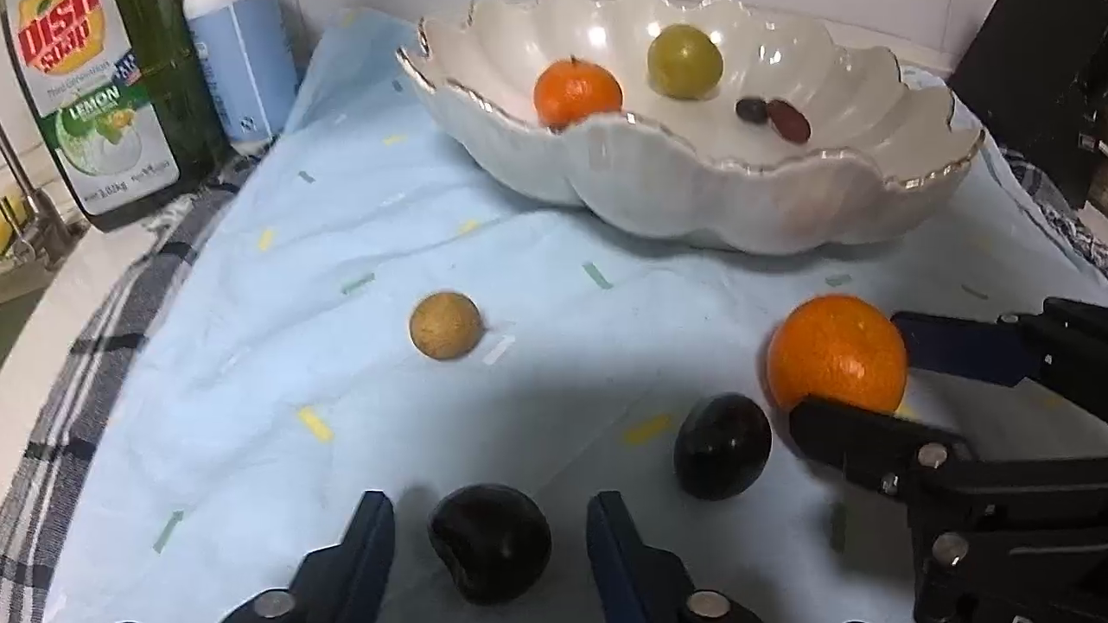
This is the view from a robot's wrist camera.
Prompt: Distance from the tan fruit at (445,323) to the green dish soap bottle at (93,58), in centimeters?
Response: I'd say 26.7 centimeters.

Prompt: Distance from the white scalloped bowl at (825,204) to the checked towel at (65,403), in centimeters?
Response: I'd say 29.6 centimeters.

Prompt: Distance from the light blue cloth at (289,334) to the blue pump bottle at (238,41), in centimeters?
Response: I'd say 21.0 centimeters.

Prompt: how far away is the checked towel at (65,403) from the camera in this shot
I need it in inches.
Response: Its depth is about 6.9 inches.

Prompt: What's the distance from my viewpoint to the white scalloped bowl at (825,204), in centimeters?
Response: 13.1 centimeters or so.

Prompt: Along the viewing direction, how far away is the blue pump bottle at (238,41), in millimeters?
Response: Around 248 millimeters.

